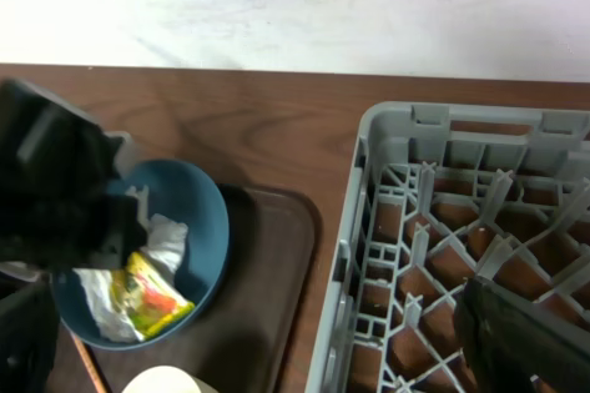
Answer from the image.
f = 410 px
(1) What forward advance puts the fingertips level with the bowl at column 186, row 200? [millimetres] No need to be exact. Answer in a sentence.
Solution: The forward offset of the bowl at column 186, row 200 from the gripper's fingertips along the tool axis is 334 millimeters.
(2) State the lateral offset of the bowl at column 186, row 200 with respect to the gripper tips. [millimetres] No need to be exact. Answer in a sentence.
Solution: The left-right offset of the bowl at column 186, row 200 with respect to the end effector is 76 millimeters to the left.
